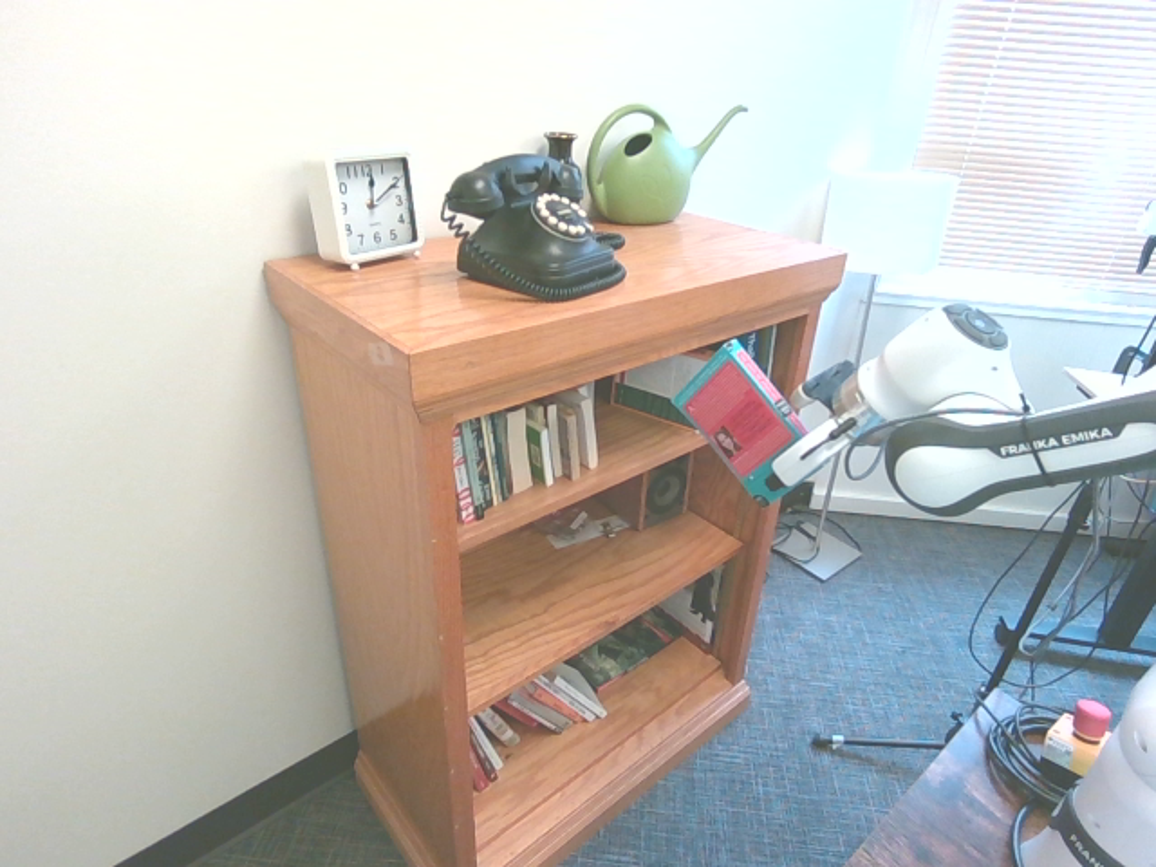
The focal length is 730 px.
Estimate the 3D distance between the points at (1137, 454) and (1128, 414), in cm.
3.4
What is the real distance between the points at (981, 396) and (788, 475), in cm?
21.4
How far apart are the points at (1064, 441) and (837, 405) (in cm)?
25.5
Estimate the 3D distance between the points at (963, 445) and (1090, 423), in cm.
9.7
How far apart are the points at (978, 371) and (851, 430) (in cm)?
14.8
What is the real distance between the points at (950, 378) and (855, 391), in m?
0.104
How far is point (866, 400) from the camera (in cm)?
79.4
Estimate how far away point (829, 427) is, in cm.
82.7
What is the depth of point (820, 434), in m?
0.815
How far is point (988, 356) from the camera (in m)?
0.702
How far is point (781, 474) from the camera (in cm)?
84.6
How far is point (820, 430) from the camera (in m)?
0.818
